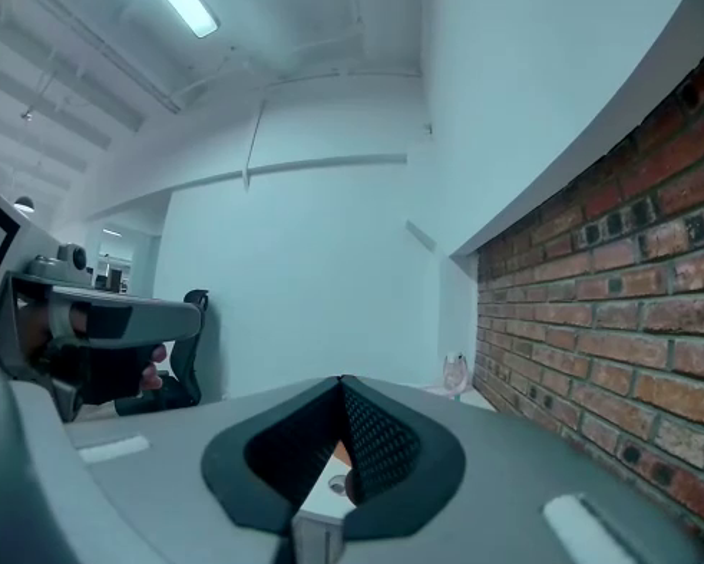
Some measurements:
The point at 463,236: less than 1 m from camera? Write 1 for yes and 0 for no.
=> 1
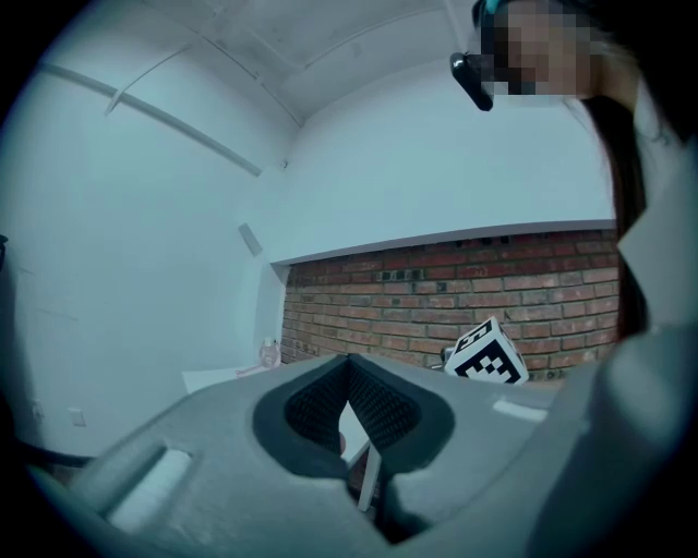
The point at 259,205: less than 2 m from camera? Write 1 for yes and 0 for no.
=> 1
